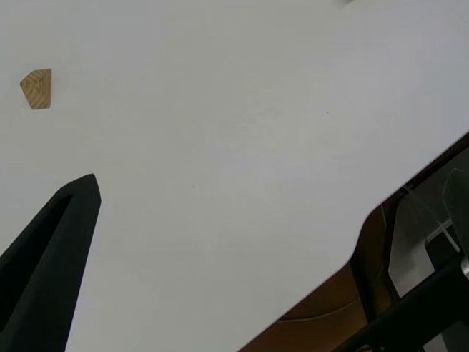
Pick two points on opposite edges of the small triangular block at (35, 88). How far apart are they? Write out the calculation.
True size ≈ 4.4 cm
Opposite edges: (35, 70), (35, 109)
Apparent size = 109 - 70 = 39 px
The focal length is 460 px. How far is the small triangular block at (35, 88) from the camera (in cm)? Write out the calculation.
Distance from the camera = focal length · true size / apparent size = 460 · 4.4 / 39 = 51.9 cm
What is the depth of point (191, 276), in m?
0.50
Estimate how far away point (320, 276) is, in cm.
47.0
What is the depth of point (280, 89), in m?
0.49
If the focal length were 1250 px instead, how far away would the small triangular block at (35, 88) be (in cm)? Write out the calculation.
Distance from the camera = focal length · true size / apparent size = 1250 · 4.4 / 39 = 141.0 cm
